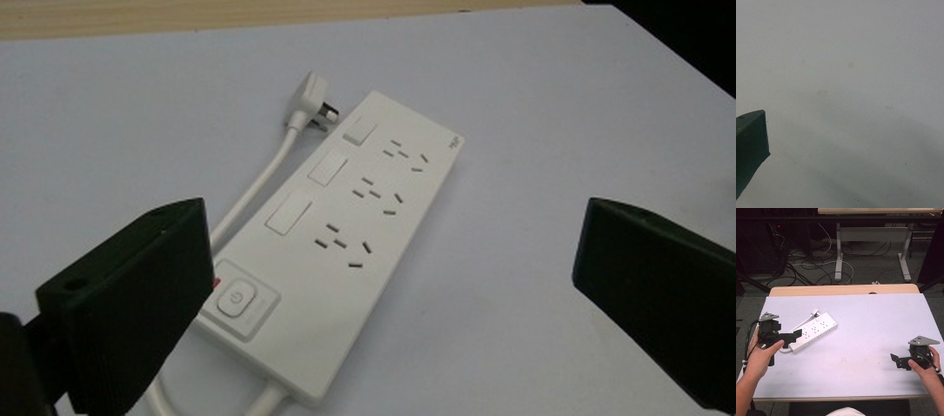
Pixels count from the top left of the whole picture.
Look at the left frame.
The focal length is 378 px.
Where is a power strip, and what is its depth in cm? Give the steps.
Pixel: (348, 243)
Edge pixels: (265, 204), (389, 273)
Apparent size = √((389 - 265)² + (273 - 204)²) = 142 px
Physical size ≈ 8.3 cm
Depth = focal length × physical size / apparent size = 378 × 8.3 / 142 = 22.1 cm
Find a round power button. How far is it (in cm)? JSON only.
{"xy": [235, 300], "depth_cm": 18.6}
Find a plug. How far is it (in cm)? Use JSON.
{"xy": [311, 102], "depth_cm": 27.0}
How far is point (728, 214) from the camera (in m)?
0.344
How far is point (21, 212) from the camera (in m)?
0.215
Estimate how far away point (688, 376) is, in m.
0.069
